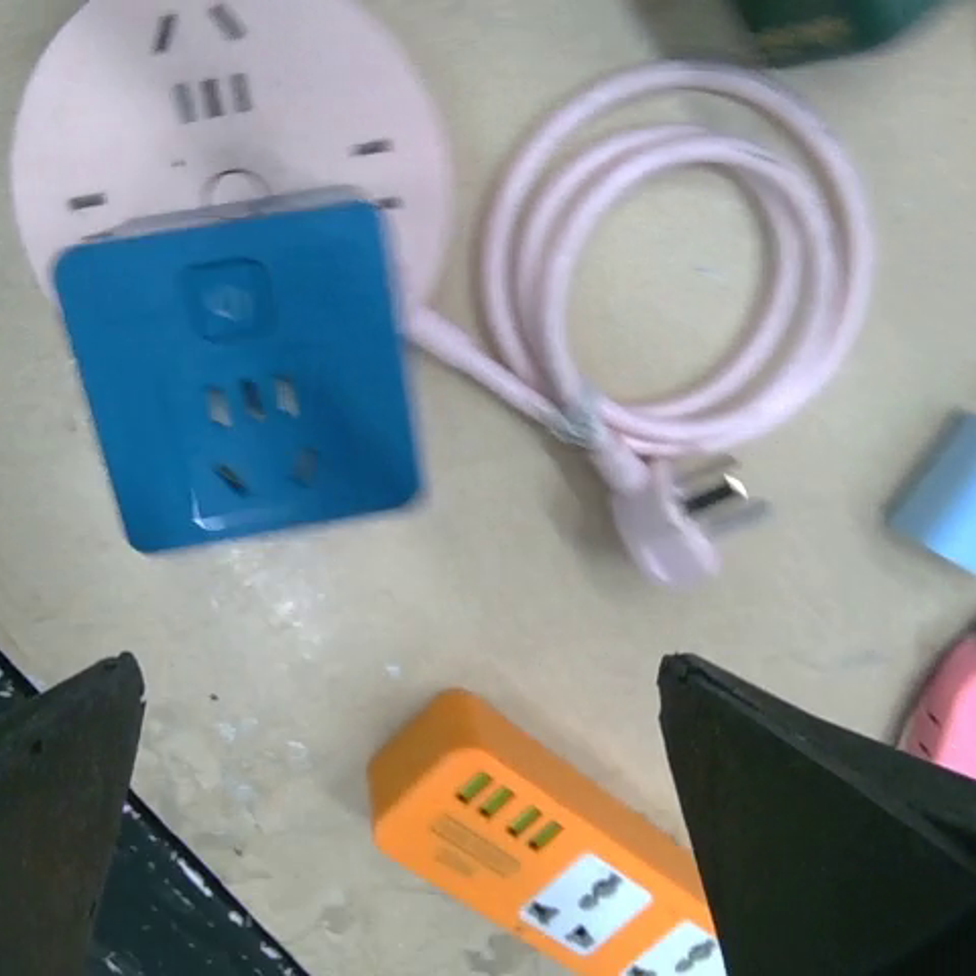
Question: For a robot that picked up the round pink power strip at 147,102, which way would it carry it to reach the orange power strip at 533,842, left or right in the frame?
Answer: Right.

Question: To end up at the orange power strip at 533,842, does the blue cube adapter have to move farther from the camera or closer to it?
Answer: Farther.

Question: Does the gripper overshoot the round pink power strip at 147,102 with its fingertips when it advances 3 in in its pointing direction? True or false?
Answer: False.

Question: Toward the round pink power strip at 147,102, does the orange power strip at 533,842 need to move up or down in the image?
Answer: Up.

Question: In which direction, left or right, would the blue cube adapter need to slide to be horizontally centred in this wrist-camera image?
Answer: Right.

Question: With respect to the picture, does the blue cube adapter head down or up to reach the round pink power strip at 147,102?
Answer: Up.

